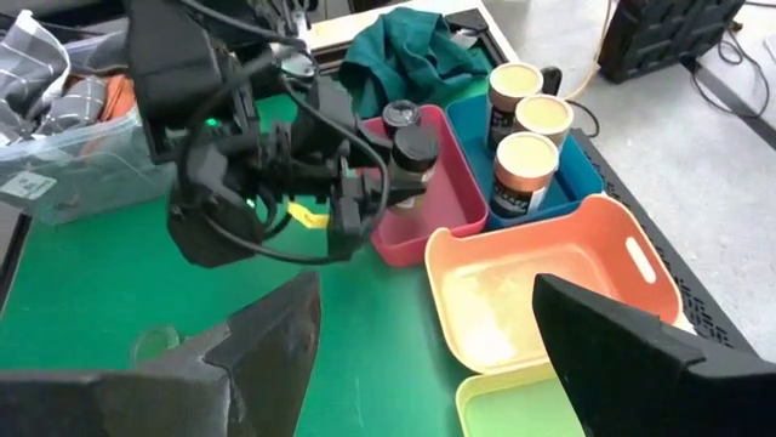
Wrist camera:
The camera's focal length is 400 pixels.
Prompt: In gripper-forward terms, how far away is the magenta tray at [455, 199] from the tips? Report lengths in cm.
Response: 38.6 centimeters

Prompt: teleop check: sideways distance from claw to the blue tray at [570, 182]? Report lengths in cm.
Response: 19.9 centimeters to the right

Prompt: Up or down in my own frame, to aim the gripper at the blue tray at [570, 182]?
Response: down

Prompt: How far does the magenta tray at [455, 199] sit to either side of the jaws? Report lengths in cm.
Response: 6.8 centimeters to the right

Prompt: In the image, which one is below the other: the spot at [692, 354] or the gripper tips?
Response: the spot at [692, 354]

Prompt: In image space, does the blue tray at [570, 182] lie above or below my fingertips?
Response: above

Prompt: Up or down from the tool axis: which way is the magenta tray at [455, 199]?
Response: down

